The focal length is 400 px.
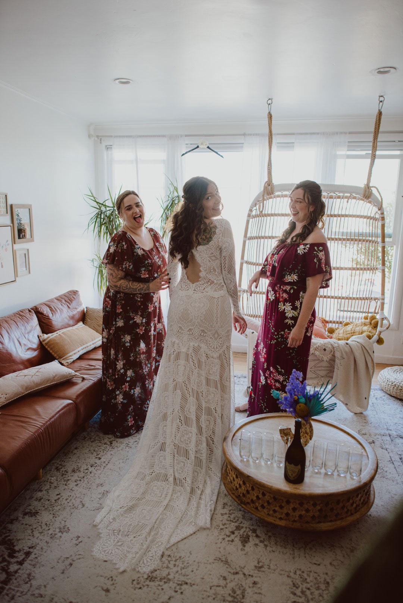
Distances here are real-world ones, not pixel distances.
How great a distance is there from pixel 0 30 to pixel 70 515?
2507 millimetres

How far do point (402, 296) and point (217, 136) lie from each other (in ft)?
8.37

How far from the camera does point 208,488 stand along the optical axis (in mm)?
2070

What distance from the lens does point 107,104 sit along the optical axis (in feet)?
11.6

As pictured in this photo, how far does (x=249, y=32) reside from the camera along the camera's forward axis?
6.87 feet

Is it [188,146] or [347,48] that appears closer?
[347,48]

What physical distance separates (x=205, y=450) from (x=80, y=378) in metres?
1.05

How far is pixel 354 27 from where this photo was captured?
202 cm

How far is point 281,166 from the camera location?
4.15 meters

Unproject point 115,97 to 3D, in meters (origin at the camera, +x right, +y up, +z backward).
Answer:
(-0.71, 1.69, -3.29)

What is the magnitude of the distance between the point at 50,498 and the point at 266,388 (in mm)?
1369

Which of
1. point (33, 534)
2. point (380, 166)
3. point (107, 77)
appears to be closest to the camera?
point (33, 534)

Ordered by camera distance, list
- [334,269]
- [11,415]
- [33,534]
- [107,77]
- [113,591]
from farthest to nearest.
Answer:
[334,269]
[107,77]
[11,415]
[33,534]
[113,591]

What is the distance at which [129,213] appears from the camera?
267 cm

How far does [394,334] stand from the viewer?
4207mm

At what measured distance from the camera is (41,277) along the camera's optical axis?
351cm

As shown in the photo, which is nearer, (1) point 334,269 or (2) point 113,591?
(2) point 113,591

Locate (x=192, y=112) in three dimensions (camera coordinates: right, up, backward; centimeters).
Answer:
(-8, 181, -383)

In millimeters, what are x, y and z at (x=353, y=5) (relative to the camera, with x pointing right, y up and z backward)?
(691, 1345, -1814)

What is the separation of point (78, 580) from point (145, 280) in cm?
164

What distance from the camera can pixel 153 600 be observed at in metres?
1.54

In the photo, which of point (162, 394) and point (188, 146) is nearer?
point (162, 394)

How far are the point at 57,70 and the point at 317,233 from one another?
2033 mm
